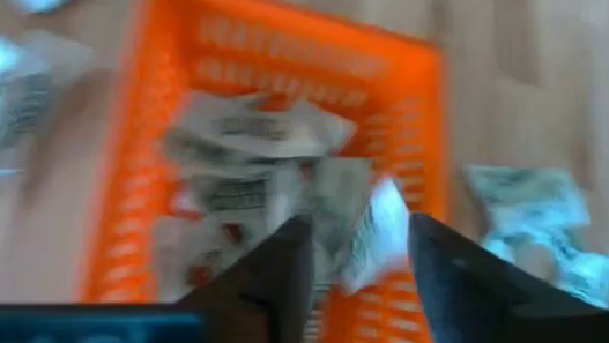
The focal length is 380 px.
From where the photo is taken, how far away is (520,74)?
0.24m

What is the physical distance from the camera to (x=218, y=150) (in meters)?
0.16

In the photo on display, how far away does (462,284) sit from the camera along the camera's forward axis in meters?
0.07

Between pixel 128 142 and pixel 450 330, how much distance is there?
0.10 m

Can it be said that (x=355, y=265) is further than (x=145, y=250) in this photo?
Yes

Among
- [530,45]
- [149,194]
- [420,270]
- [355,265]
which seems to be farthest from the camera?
[530,45]

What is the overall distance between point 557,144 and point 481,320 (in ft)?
0.74

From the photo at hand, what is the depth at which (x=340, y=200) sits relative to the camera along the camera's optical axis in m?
0.18

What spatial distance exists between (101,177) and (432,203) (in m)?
0.14

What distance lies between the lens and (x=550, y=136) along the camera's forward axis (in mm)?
237

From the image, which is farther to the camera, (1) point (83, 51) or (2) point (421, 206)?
(1) point (83, 51)

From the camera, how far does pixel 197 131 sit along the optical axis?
15.6 cm

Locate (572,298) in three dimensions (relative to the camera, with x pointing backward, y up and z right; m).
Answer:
(-0.059, -0.021, 0.045)

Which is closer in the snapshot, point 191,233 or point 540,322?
point 540,322

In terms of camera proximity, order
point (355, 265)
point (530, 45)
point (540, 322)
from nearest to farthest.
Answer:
point (540, 322) < point (355, 265) < point (530, 45)

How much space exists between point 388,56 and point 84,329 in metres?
0.14

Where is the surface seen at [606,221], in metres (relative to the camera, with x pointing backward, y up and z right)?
(-0.235, -0.034, 0.203)

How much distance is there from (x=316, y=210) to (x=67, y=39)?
133 mm

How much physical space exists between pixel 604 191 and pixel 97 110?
307 mm

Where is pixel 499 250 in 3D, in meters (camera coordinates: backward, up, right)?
(-0.194, -0.043, 0.106)

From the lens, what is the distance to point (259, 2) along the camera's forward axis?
0.13 meters

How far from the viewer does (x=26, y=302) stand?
14.8cm

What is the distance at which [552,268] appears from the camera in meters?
0.21
